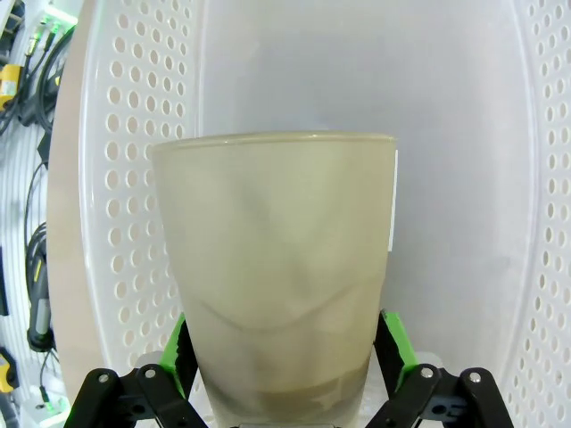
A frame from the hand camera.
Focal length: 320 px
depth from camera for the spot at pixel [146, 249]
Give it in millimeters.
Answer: 142 millimeters
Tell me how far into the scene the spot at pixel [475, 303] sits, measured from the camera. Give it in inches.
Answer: 6.1 inches
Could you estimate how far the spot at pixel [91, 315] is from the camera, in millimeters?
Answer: 226 millimeters
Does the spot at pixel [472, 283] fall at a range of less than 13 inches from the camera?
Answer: yes
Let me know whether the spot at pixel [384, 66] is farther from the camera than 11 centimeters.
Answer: yes
